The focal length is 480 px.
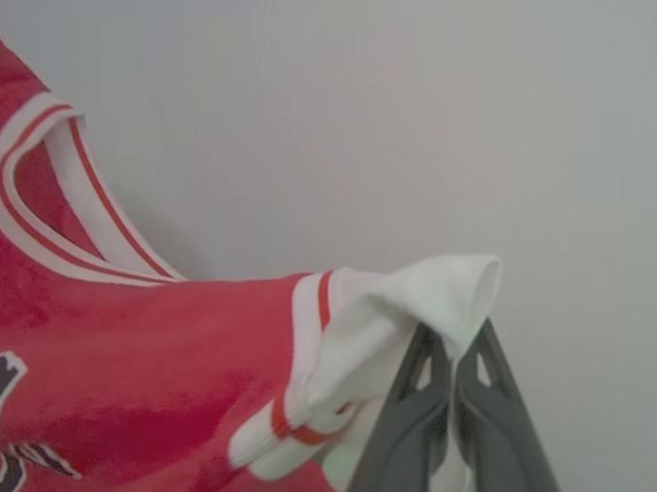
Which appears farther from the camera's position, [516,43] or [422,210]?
[422,210]

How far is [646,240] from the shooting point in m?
0.23

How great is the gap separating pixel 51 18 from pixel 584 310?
389mm

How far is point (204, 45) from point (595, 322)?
0.29 meters

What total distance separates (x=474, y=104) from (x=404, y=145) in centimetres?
4.9

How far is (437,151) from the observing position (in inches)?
10.50

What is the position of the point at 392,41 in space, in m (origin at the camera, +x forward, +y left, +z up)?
(0.251, -0.033, 0.107)

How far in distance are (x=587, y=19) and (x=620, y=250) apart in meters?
0.12

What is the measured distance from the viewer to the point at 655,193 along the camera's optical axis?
21.9 centimetres

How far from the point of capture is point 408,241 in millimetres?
309

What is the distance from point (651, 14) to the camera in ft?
0.63

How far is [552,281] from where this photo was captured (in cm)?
27.3

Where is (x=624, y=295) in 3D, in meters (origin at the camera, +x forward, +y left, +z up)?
(0.255, -0.171, -0.029)

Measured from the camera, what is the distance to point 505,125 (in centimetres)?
24.1

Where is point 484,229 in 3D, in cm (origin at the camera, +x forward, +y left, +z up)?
(27.6, -9.1, 0.9)

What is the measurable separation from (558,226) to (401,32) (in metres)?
0.14

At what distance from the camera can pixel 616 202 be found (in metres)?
0.23

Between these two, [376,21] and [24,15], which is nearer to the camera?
[376,21]

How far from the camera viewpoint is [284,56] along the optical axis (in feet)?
0.95

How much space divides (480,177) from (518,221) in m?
0.03

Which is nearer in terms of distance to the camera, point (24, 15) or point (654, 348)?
point (654, 348)
